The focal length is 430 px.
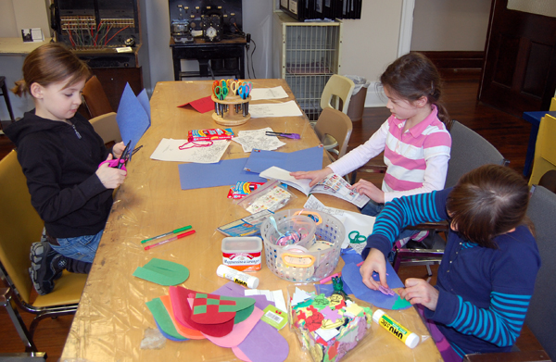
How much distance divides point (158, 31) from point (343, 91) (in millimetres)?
2564

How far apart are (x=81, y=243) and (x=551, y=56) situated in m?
4.08

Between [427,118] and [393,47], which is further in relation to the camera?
[393,47]

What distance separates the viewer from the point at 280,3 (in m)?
4.04

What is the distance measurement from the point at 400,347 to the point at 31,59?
1.29 meters

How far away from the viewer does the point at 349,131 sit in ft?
6.04

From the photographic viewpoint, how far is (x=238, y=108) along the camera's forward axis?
201cm

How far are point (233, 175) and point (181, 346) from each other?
76 cm

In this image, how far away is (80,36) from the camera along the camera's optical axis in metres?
3.41

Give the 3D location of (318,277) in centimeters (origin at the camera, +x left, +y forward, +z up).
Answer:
(-10, 104, -23)

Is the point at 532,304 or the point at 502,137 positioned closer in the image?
the point at 532,304

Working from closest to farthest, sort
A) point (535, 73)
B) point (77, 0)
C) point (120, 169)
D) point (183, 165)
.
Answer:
point (120, 169) → point (183, 165) → point (77, 0) → point (535, 73)

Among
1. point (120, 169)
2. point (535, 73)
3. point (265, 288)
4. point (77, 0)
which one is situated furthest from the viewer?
point (535, 73)

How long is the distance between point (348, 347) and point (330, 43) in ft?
10.8

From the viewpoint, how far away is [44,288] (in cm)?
134

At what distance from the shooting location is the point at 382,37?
4.12 m

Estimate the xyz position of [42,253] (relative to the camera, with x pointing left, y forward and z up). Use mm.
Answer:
(738, 1339, -226)

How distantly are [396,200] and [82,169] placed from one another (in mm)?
1024

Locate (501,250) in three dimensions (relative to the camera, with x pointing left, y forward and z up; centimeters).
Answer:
(-52, 99, -16)

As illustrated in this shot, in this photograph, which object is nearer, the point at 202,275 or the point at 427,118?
the point at 202,275

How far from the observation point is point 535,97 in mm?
4004

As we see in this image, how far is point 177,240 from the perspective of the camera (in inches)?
46.2

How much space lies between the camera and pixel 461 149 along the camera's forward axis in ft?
5.39
